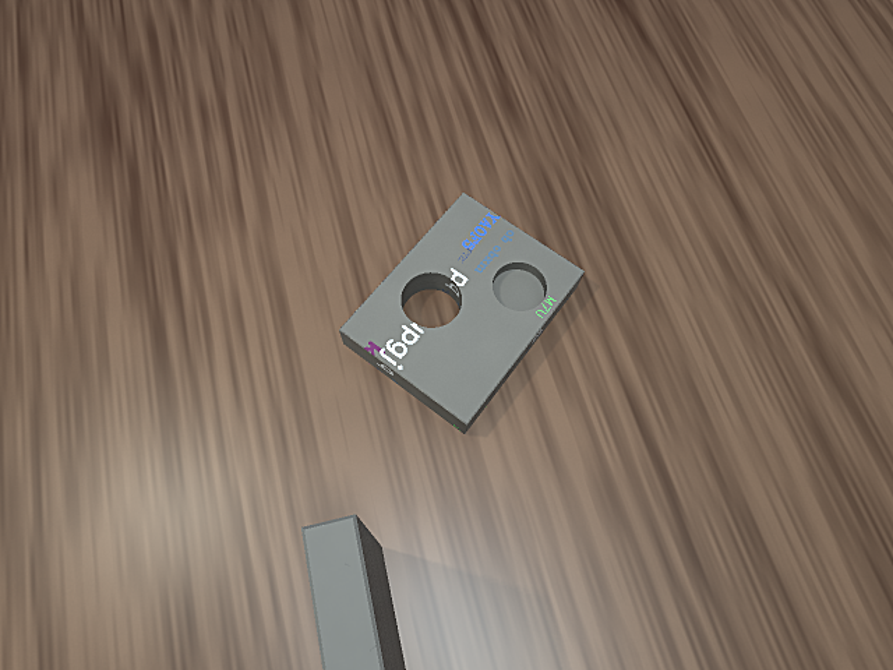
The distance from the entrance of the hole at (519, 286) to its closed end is 0.6 cm.
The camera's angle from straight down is 23 deg.
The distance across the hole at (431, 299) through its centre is 2.5 cm.
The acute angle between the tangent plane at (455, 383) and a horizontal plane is 0 deg.
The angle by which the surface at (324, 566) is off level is 0 deg.
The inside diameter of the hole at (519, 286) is 2.3 cm.
